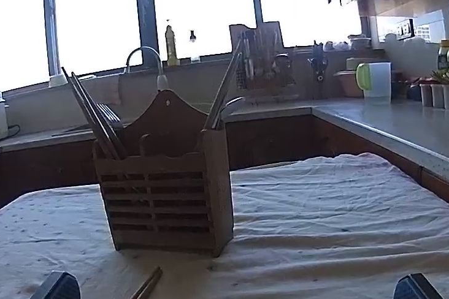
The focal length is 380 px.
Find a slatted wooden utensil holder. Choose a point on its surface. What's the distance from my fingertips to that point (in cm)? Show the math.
Where the fingertips would meet: at (237, 269), depth ≈ 12.9 cm
Slatted wooden utensil holder: at (166, 196), depth ≈ 41.2 cm
Forward = object depth - fingertip depth = 41.2 - 12.9 = 28.3 cm
Right of the fingertips ≈ -7.6 cm
Down from the fingertips ≈ -0.2 cm
Distance = √(forward² + right² + down²) = √(28.3² + (-7.6)² + (-0.2)²) = 29.3 cm
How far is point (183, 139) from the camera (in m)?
0.45
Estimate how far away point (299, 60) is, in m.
1.84
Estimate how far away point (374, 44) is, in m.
2.06
